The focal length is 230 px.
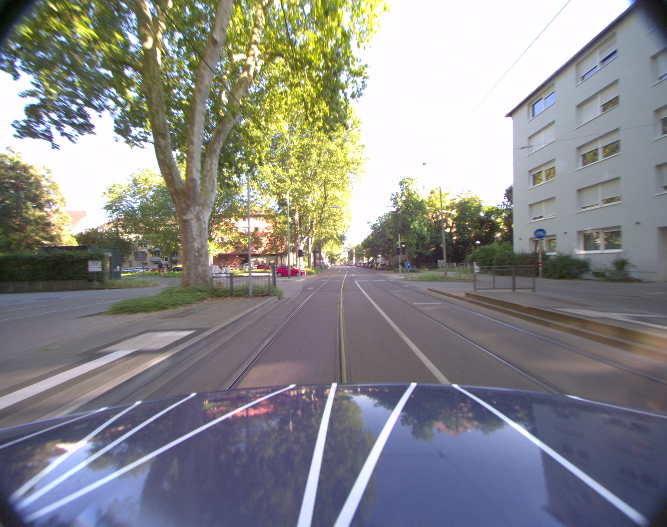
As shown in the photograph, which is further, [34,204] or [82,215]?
[82,215]

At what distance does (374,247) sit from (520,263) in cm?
4569

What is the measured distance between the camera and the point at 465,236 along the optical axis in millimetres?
43544

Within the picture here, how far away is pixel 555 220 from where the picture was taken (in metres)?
17.3

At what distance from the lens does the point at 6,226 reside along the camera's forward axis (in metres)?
25.1

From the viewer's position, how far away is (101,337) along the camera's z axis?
4.77m

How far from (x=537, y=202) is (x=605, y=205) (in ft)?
15.4

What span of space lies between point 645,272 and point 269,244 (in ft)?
187

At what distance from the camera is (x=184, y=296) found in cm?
795

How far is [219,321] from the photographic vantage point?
225 inches

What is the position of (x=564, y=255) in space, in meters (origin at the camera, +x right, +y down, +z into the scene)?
(16.35, -0.75, 16.69)

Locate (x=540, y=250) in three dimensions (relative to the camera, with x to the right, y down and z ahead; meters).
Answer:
(16.97, -1.29, 19.37)

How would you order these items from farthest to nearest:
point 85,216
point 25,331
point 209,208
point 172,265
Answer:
point 85,216, point 172,265, point 209,208, point 25,331

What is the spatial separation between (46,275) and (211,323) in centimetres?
1955

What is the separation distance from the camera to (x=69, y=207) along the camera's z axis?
30.6m

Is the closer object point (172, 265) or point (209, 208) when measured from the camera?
point (209, 208)

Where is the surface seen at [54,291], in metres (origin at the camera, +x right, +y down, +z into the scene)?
(-19.01, 1.75, 15.87)

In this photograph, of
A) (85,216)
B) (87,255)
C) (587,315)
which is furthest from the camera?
(85,216)

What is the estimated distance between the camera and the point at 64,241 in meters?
29.4

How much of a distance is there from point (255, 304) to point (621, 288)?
16.8 meters

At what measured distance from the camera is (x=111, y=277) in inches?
777

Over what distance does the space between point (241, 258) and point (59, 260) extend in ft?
175

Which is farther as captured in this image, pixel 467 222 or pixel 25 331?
pixel 467 222
